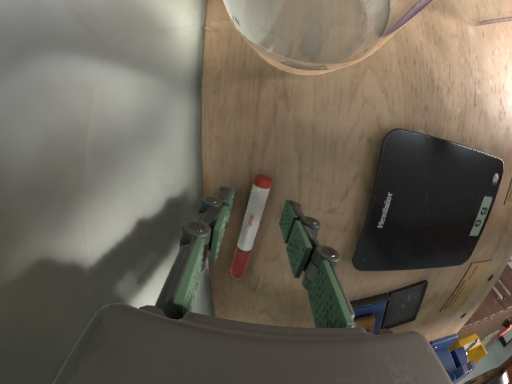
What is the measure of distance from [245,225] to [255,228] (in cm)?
1.1

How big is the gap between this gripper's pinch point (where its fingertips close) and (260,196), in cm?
4.5

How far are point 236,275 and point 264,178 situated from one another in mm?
127

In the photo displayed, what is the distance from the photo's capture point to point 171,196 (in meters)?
0.17

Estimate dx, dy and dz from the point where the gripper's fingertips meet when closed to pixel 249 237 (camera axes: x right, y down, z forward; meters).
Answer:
(-0.009, 0.029, 0.062)

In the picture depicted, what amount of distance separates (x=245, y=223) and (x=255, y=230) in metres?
0.01

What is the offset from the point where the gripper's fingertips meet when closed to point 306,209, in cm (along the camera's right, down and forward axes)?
(5.2, -0.1, 6.0)

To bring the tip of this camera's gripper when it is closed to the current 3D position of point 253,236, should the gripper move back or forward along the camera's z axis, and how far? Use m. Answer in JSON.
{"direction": "forward", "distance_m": 0.064}

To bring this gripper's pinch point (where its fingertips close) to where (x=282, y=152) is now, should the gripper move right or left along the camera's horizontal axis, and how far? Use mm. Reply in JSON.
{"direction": "right", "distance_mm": 24}

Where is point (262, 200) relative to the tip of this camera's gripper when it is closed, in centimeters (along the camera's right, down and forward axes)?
(0.5, -1.1, 4.5)

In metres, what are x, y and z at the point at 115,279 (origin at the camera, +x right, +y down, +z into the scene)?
(-0.079, 0.049, 0.099)

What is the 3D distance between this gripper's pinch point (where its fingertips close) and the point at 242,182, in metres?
0.07

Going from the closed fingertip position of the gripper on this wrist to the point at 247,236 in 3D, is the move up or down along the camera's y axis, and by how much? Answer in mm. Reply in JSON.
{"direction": "down", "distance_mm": 28}

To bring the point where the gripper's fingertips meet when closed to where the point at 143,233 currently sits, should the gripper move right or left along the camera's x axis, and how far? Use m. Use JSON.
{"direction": "left", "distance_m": 0.076}

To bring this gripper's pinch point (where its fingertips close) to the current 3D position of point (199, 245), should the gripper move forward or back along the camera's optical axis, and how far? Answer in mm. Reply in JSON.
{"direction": "back", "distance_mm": 73}

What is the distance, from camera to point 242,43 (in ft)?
0.57

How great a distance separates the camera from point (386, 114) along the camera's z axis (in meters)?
0.18

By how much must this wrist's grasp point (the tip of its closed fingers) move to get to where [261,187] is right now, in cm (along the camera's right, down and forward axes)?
(0.4, -2.4, 3.9)

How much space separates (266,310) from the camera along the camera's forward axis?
0.30m

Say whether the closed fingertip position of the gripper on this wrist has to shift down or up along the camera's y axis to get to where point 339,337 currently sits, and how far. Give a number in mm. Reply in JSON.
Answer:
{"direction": "down", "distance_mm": 19}
